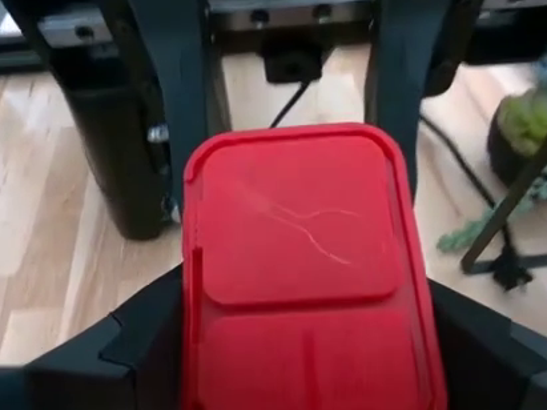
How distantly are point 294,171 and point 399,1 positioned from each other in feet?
0.194

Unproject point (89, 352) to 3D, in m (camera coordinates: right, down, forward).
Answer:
(-0.026, 0.021, 0.060)

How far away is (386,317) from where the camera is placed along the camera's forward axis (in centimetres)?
8.1

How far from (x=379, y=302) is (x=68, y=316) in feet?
1.056

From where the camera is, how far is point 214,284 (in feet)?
0.271

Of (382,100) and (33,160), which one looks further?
(33,160)

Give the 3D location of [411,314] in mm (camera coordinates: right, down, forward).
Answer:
(26, 20, 81)

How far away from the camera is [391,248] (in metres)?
0.084

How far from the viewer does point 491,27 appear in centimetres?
15.0

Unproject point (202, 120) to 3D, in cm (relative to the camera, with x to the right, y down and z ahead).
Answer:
(-2.0, -2.4, 12.2)

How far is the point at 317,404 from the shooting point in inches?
3.00

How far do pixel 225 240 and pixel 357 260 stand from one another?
2.6 centimetres

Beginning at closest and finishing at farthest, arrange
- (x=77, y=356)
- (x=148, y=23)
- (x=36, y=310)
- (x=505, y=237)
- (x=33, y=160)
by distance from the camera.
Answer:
(x=77, y=356), (x=148, y=23), (x=36, y=310), (x=505, y=237), (x=33, y=160)

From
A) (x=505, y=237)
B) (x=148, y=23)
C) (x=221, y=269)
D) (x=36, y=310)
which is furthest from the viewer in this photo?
(x=505, y=237)

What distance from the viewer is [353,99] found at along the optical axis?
0.500 metres

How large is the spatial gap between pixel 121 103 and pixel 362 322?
0.255 metres

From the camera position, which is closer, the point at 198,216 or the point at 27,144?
the point at 198,216

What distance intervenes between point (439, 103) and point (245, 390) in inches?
19.12

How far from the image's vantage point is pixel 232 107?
492 mm

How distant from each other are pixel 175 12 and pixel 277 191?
63mm

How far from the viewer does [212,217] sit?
8.8 centimetres

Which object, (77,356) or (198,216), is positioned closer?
(77,356)

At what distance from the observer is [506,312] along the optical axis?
0.342 meters
